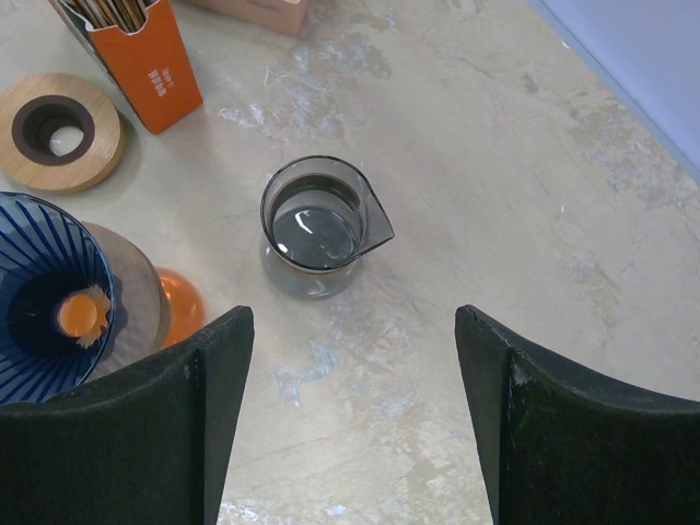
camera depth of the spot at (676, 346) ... 42.8 cm
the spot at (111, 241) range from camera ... 22.8 cm
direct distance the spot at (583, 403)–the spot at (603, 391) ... 1.1 cm
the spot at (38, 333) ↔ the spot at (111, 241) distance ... 6.3 cm
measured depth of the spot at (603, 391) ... 7.5 cm
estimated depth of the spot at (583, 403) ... 6.7 cm
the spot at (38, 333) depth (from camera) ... 22.7 cm
